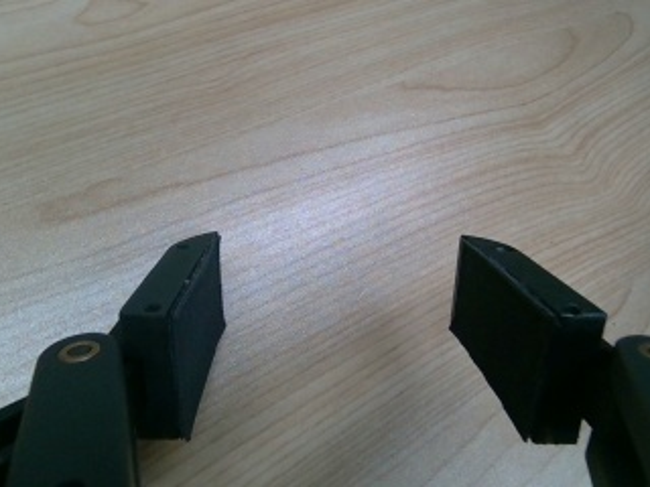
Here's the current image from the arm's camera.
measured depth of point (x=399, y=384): 11 centimeters
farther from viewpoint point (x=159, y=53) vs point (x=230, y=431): point (x=159, y=53)
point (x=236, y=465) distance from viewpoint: 10 centimeters
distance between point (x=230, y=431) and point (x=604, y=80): 20 centimeters
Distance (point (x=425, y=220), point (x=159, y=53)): 9 centimeters
